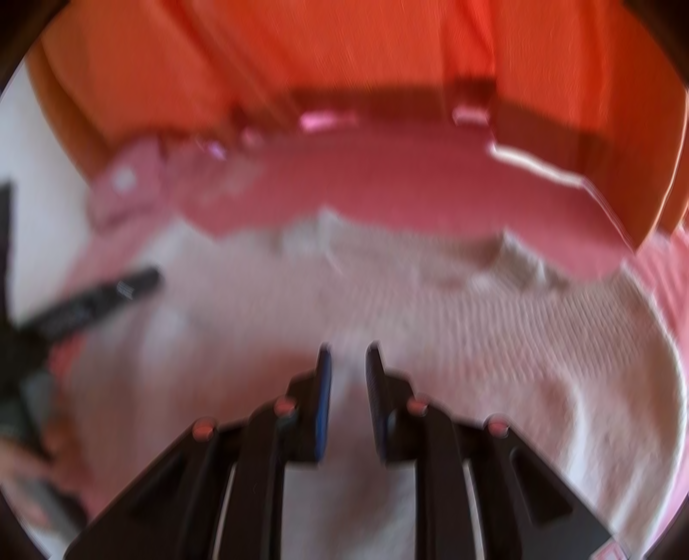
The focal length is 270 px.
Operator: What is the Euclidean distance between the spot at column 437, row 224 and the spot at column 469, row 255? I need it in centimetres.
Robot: My estimate is 4.9 centimetres.
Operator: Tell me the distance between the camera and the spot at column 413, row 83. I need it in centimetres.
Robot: Around 24.8 centimetres.
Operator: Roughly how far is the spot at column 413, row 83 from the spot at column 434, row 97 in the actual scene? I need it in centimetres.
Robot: Roughly 3.7 centimetres.
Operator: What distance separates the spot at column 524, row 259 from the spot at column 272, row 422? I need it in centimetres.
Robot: roughly 21.0 centimetres
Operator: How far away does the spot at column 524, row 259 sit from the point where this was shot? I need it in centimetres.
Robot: Its depth is about 17.6 centimetres.
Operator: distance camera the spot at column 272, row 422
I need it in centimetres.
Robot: The camera is 7.2 centimetres from the spot at column 272, row 422.
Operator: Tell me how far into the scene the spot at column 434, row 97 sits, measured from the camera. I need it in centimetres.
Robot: Depth: 26.5 centimetres.
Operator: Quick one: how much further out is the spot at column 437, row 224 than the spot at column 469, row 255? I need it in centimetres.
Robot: By about 3.2 centimetres.
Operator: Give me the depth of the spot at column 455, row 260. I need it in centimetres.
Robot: I'd say 20.1 centimetres.
